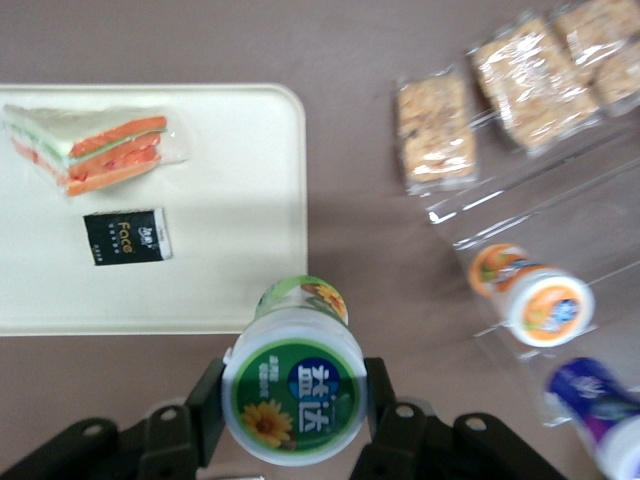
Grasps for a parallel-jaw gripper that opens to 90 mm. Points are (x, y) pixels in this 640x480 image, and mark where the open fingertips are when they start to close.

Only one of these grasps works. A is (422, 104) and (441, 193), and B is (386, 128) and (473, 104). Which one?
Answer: B

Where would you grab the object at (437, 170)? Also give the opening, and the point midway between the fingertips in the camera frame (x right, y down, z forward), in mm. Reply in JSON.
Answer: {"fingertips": [[388, 136], [476, 129]], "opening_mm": 85, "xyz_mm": [103, -103, 369]}

